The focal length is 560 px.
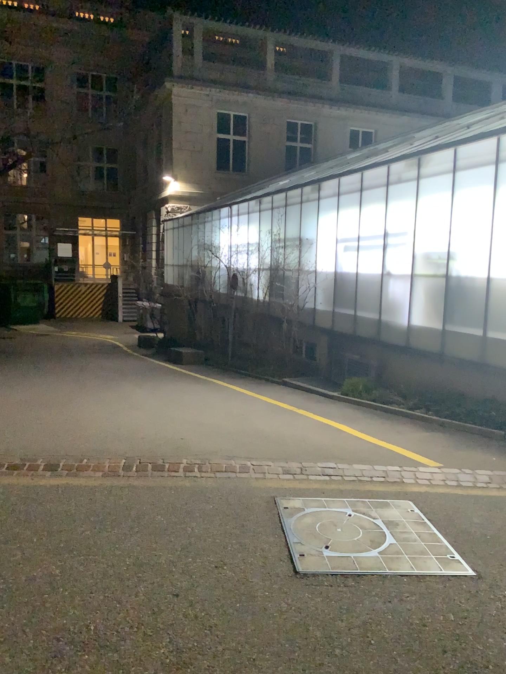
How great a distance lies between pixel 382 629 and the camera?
276cm

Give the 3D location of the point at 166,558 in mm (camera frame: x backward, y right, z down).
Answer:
(-3330, -512, 1362)

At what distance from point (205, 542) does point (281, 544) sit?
1.59ft

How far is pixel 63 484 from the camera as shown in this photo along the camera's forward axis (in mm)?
4363

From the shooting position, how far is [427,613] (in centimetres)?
291

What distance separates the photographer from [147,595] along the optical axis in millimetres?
2941

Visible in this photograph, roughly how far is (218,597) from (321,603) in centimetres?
54

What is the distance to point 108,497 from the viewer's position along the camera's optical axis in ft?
13.7

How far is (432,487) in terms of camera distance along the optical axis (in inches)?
181

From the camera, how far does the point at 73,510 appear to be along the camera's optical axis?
3912mm

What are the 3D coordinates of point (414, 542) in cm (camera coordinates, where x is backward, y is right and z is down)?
(-365, 106, 139)

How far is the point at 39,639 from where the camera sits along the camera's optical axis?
2.55 m

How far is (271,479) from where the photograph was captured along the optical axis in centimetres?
467

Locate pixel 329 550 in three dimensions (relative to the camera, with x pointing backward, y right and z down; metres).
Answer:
(-3.50, 0.48, 1.38)
